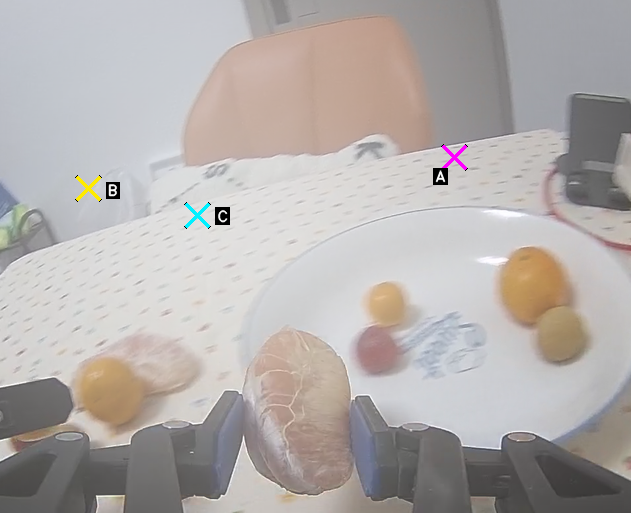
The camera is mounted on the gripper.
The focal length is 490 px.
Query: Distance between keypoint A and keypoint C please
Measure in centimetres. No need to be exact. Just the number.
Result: 28
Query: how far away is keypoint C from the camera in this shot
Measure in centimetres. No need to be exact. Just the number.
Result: 53
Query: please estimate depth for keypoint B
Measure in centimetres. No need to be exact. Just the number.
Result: 177
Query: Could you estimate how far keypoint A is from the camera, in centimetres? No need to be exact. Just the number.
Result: 51
